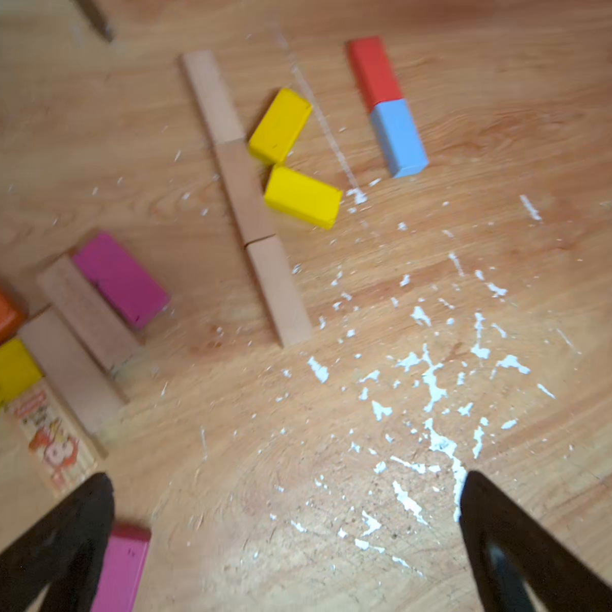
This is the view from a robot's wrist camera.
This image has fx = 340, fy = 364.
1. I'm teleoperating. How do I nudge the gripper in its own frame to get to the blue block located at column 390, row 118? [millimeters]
90 mm right, 82 mm up and 266 mm forward in the hand's frame.
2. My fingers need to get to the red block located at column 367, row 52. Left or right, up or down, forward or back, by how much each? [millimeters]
Move the gripper 73 mm right, 131 mm up and 305 mm forward.
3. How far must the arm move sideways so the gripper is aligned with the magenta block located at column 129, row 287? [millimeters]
Just about 104 mm left.
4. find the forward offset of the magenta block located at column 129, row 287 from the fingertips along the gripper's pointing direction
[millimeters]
That'd be 143 mm.
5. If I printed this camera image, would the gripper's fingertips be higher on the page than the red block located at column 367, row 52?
No.
